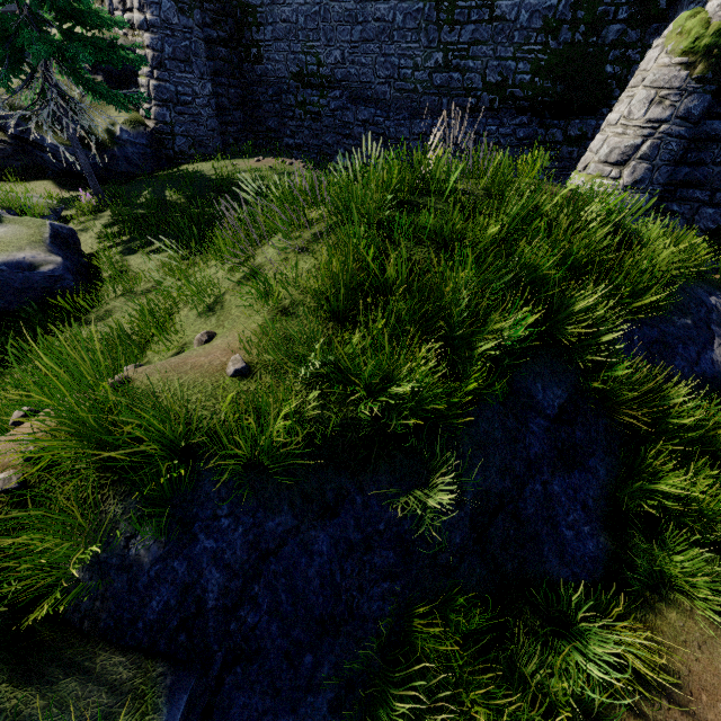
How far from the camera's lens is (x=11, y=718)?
237 cm

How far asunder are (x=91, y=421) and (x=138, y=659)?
6.74ft

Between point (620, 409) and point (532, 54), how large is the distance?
15.1 meters

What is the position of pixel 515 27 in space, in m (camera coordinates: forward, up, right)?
(13.44, 12.41, 5.77)

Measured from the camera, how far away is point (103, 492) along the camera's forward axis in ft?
10.5

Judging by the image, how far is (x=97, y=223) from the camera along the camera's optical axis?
12.1 metres

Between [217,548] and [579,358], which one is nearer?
[217,548]

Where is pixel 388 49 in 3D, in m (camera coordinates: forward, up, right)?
(15.77, 13.62, 1.21)

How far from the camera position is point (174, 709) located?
9.44 feet

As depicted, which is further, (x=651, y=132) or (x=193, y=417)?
(x=651, y=132)

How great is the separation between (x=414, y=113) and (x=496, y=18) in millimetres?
4306

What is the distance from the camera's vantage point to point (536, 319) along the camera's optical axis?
498cm

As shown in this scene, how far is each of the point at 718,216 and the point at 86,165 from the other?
20.3m

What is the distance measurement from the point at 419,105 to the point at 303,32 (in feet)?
22.0

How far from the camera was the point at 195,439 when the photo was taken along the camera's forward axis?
3.24 m

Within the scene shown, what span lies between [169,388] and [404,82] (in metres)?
18.3

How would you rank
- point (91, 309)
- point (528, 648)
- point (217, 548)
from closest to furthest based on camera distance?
1. point (217, 548)
2. point (528, 648)
3. point (91, 309)

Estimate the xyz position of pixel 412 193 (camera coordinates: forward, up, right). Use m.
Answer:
(6.22, 2.89, 0.90)

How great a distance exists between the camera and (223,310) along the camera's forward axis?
5500mm

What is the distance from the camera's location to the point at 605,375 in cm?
507

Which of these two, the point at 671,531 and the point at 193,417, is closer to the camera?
the point at 193,417

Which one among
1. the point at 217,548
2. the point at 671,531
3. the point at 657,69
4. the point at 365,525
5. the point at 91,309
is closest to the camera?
the point at 217,548

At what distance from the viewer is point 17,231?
28.0 feet
